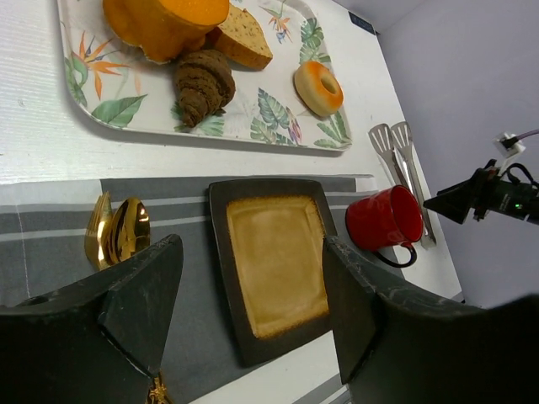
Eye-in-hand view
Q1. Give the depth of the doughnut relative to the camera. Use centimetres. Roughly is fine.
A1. 52 centimetres

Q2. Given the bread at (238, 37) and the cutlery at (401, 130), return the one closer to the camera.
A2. the bread

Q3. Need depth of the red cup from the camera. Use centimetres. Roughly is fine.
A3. 47 centimetres

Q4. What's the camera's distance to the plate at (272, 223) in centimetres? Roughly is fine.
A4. 42 centimetres

